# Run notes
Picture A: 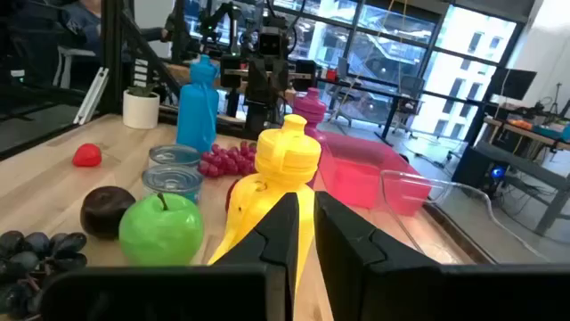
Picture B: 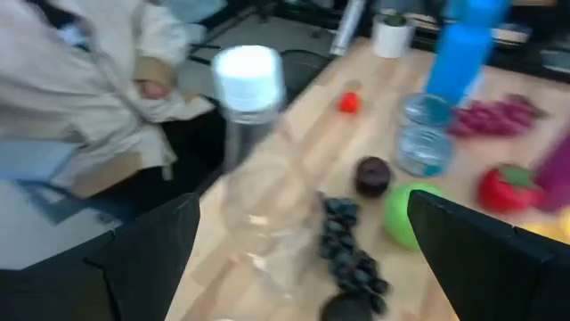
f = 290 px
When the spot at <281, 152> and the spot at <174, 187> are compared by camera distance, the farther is the spot at <174, 187>.
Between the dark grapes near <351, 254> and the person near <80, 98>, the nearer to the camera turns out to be the dark grapes.
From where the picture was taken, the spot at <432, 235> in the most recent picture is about 10 centimeters away.
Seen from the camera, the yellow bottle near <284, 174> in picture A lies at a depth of 20 centimeters.
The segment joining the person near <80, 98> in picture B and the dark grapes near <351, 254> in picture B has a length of 70 centimeters.
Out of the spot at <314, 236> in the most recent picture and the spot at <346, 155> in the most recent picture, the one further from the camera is the spot at <346, 155> in the most recent picture.
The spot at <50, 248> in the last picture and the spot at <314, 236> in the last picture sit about 134 centimeters from each other.
